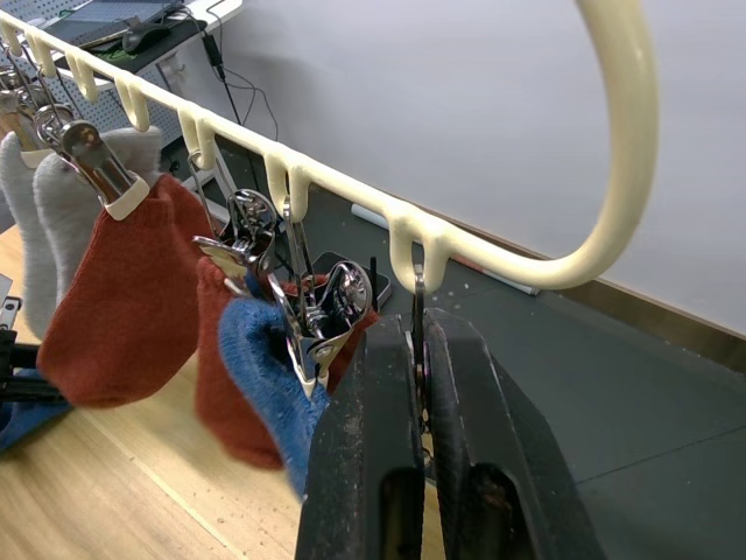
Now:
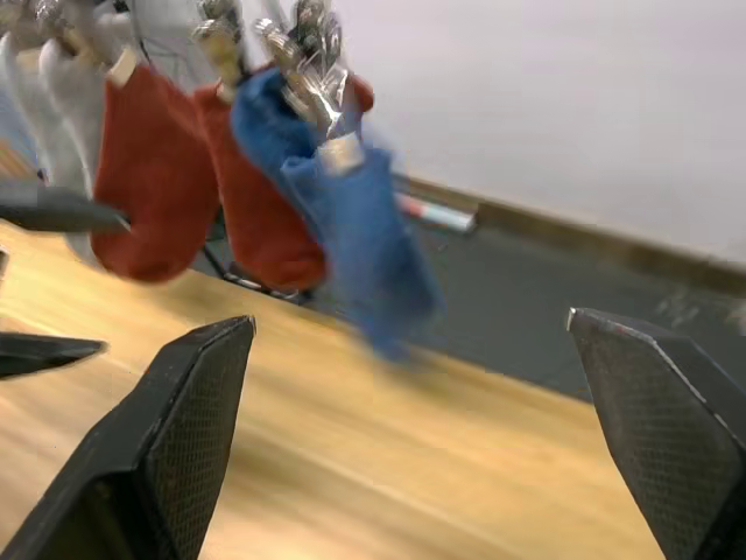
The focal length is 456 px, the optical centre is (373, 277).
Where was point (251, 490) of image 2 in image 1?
out of view
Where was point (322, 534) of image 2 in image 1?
out of view
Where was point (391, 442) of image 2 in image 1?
out of view
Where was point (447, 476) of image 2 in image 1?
out of view
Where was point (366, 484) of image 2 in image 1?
out of view
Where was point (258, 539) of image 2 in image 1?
out of view
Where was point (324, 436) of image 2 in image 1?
out of view
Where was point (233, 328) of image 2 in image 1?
on the gripper
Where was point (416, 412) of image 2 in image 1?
out of view
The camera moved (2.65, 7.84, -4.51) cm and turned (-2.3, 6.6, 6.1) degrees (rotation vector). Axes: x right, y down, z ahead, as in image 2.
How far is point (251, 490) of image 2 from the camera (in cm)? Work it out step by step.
Same point in image 1: out of view, so can't triangulate
Estimated depth ≈ 28.9 cm
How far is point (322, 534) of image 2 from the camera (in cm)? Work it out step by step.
Same point in image 1: out of view, so can't triangulate
Estimated depth ≈ 27.1 cm
